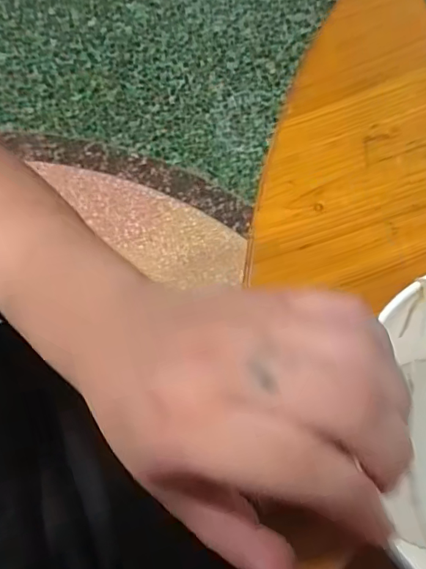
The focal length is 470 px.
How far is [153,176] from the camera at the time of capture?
1368mm

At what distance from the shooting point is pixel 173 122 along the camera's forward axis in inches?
56.14

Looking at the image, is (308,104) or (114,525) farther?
(308,104)

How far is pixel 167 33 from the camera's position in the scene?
1.54 meters

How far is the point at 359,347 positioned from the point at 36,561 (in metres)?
0.22

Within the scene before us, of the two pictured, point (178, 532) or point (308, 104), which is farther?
point (308, 104)

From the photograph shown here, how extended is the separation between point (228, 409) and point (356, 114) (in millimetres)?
343

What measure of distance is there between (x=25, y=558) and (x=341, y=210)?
32.0 cm

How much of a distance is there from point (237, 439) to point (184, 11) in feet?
5.43

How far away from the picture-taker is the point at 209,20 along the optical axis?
1558 millimetres

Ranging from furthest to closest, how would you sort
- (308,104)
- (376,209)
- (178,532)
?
(308,104) > (376,209) > (178,532)

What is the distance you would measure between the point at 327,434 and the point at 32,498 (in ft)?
0.64

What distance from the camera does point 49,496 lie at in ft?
0.85

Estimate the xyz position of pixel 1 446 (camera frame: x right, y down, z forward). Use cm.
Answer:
(-10.8, 8.8, 25.4)

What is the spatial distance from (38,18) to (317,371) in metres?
1.80

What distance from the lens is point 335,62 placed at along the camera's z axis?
43.6cm

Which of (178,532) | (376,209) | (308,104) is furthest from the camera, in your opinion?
(308,104)

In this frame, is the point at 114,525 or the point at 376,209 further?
the point at 376,209

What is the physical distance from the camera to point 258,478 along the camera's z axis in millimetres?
135

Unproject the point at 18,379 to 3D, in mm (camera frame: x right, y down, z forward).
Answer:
(-96, 52, 250)

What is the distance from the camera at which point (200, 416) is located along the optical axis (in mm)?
145

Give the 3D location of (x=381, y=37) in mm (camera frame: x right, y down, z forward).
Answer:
(153, -210, 439)

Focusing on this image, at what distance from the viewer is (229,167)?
1.33 meters
